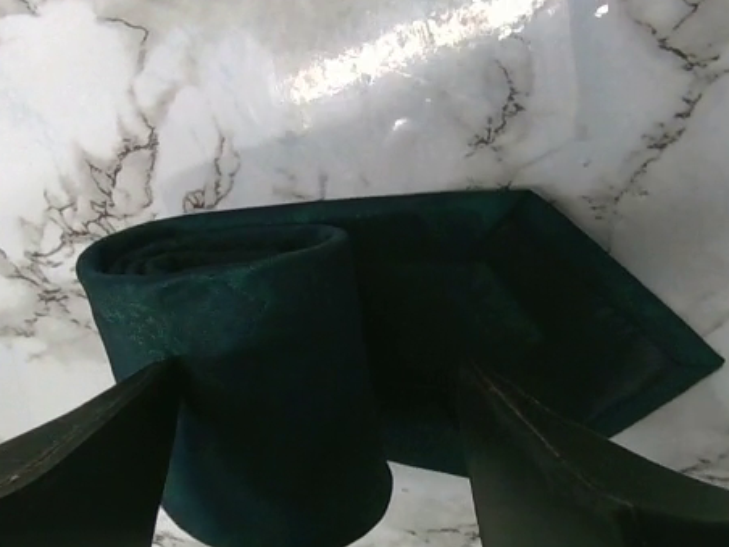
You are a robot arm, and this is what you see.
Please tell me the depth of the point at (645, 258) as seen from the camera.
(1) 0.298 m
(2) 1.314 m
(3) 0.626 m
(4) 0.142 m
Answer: 4
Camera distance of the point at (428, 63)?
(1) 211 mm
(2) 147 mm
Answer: 2
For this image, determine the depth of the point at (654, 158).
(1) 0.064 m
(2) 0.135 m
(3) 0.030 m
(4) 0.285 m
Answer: 2
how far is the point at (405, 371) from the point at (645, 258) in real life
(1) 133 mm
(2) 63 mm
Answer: 2
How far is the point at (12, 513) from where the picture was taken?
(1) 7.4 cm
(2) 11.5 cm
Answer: 1
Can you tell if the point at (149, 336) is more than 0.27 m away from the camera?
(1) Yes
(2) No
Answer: 2
